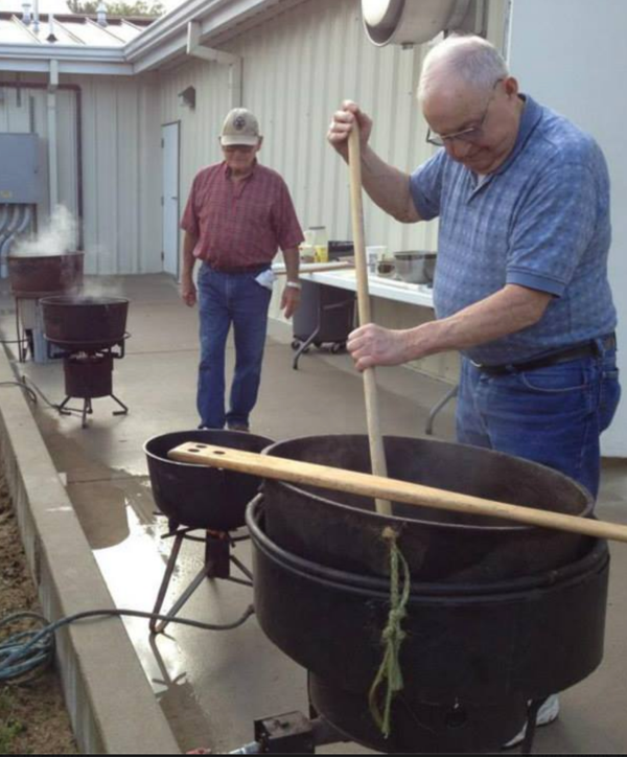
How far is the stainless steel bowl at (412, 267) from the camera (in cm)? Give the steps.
Opposite edges: (393, 267), (435, 267)
Actual span ≈ 28.7 cm
Span in the image = 435 − 393 = 42 px
Focal length ≈ 900 px
Depth = focal length × actual span / span in the image = 900 × 28.7 / 42 = 615.0 cm
